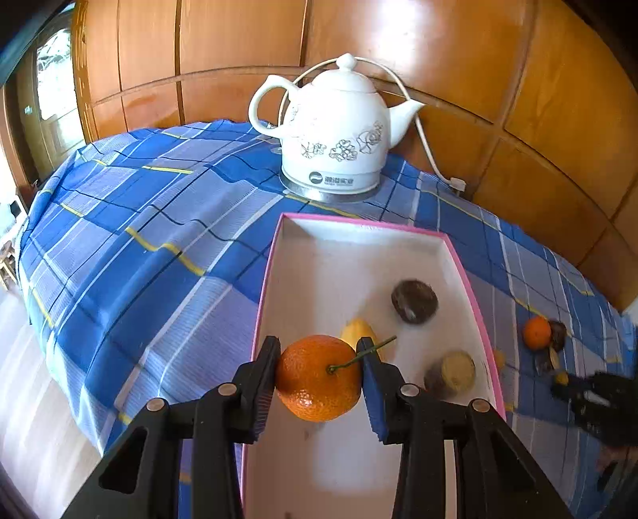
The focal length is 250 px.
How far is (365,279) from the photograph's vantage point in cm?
23.3

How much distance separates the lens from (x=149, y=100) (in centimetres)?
48.5

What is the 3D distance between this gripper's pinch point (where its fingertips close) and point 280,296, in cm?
8.5

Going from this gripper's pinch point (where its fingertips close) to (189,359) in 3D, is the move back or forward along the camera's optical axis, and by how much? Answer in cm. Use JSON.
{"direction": "forward", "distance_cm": 2.3}

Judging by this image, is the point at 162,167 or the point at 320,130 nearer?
the point at 320,130

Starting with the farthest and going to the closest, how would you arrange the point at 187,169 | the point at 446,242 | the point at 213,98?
the point at 213,98 > the point at 187,169 > the point at 446,242

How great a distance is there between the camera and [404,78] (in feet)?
0.994

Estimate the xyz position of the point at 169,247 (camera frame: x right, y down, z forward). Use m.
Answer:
(-0.150, -0.032, 0.216)

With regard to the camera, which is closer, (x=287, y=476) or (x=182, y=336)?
(x=287, y=476)

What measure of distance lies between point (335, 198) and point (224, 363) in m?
0.245

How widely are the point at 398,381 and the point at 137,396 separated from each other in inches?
7.48

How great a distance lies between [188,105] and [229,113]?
15.5 centimetres

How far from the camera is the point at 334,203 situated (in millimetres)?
316

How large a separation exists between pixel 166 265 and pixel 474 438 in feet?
0.831

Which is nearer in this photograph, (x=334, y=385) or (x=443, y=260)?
(x=334, y=385)

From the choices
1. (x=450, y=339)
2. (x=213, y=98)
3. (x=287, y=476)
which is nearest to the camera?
(x=287, y=476)

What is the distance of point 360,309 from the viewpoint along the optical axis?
0.211 m

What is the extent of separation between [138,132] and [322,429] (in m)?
0.824

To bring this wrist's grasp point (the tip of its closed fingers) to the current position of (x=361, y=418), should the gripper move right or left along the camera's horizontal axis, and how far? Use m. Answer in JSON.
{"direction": "right", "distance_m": 0.032}

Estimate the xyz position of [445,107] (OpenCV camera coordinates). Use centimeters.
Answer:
(22.9, -30.3, 31.4)

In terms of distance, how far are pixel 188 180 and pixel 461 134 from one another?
465mm

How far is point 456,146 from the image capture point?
0.355m

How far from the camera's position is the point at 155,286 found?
7.45 inches

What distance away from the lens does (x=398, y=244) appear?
260 millimetres

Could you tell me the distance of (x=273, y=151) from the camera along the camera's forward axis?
385 millimetres

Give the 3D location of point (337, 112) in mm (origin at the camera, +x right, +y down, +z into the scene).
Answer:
(24, -189, 233)

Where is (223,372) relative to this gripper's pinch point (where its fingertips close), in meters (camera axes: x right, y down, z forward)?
(-0.067, 0.033, 0.029)
